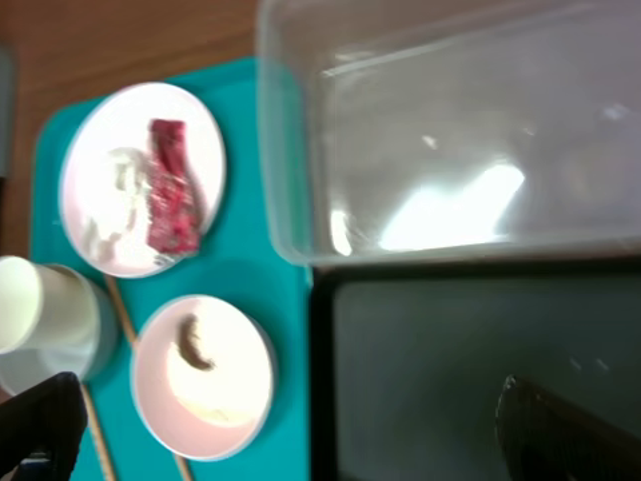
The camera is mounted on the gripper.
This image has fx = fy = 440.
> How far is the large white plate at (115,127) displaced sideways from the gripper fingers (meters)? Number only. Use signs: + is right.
-0.175
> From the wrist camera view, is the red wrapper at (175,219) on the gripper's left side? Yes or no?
yes
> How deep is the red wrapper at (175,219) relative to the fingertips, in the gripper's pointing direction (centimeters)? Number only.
27.5
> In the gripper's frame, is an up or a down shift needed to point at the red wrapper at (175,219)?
down
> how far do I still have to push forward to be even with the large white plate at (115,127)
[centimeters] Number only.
36.5
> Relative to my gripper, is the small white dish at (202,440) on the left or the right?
left
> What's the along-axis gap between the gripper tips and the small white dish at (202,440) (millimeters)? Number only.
163
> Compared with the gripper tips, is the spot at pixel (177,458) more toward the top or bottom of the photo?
bottom
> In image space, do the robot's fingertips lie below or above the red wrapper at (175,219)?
below
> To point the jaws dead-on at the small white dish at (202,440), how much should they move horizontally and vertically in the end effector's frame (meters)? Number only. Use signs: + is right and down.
(-0.067, 0.204)
